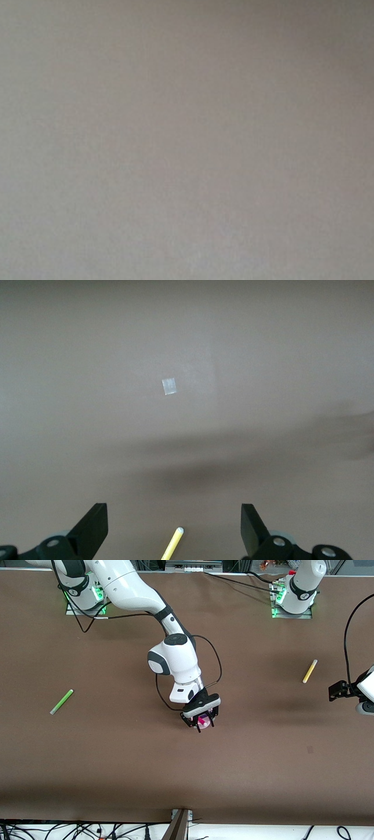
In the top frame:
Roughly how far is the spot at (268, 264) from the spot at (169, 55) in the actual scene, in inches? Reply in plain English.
Taking depth into account, the spot at (268, 264) and the spot at (169, 55) are 6.6in apart.

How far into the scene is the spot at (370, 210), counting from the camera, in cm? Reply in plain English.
Seen from the camera, the spot at (370, 210) lies at a depth of 30.6cm.

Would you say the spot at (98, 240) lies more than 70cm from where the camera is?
No

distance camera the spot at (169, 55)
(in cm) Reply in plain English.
The range from the camera to the spot at (169, 55) is 38.8cm.

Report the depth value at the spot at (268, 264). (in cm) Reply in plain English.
Seen from the camera, the spot at (268, 264) lies at a depth of 29.9cm.

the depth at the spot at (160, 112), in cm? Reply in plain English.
Relative to the camera, the spot at (160, 112) sits at a depth of 36.4cm.

